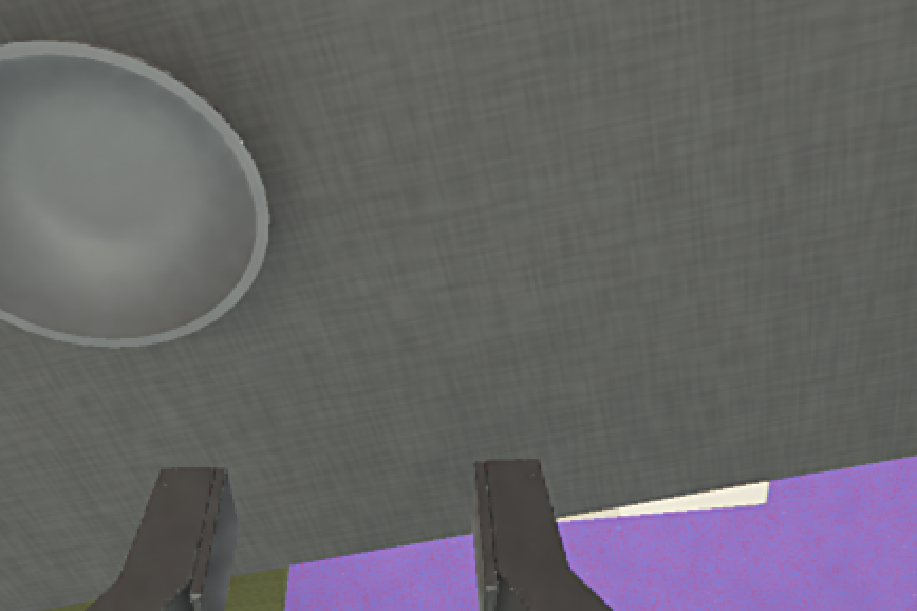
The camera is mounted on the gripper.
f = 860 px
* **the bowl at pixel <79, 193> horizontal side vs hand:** Left.
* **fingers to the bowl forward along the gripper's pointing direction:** 10 cm.
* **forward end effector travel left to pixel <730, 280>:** 11 cm.
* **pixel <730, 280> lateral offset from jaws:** Right 11 cm.
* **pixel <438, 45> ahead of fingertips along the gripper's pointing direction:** 11 cm.
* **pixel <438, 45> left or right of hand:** Right.
